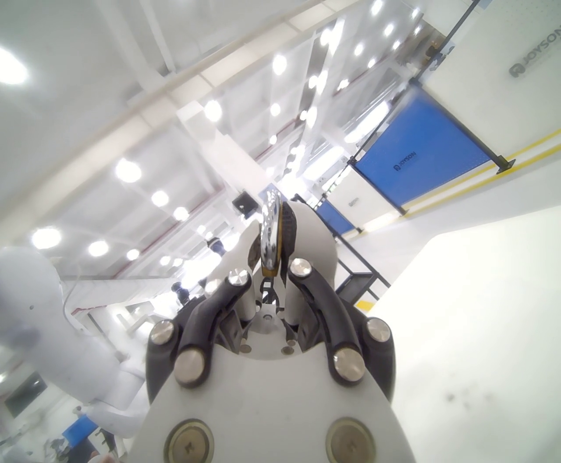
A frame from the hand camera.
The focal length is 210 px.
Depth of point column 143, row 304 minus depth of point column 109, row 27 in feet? It's 10.0 feet deeper.
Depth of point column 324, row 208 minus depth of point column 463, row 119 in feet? It's 7.7 feet deeper.
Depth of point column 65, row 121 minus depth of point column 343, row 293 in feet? It's 1.2 feet deeper.
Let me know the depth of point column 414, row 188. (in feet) That's 8.9 feet.
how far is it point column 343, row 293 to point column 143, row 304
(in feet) Estimated: 15.5 feet.
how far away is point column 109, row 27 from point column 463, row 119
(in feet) Approximately 9.8 feet.
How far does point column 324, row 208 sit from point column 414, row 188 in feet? I'd say 5.5 feet.
